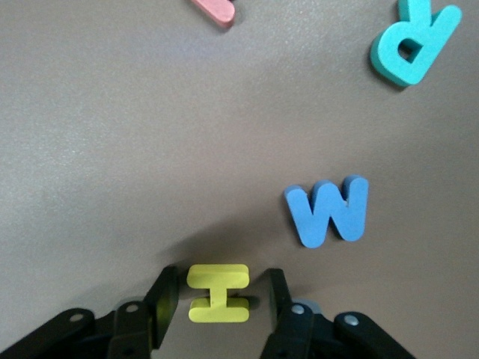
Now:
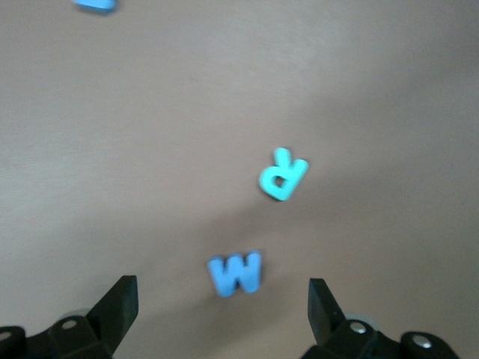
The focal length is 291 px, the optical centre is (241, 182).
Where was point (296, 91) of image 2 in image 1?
out of view
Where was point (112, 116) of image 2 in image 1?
out of view
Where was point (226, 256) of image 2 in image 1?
[312, 185]
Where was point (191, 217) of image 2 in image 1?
[259, 123]
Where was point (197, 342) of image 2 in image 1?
[270, 315]
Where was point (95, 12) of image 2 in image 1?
out of view
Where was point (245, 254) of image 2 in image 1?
[344, 181]
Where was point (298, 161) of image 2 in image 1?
[446, 9]
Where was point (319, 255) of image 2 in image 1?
[463, 180]
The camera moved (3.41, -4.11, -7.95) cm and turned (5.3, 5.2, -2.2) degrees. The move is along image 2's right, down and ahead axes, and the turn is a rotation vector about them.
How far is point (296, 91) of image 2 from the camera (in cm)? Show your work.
Match in image 1: out of view, so can't triangulate
Depth by eye ≈ 21.1 cm
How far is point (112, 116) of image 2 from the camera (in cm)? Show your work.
Match in image 1: out of view, so can't triangulate
Depth by eye ≈ 20.4 cm
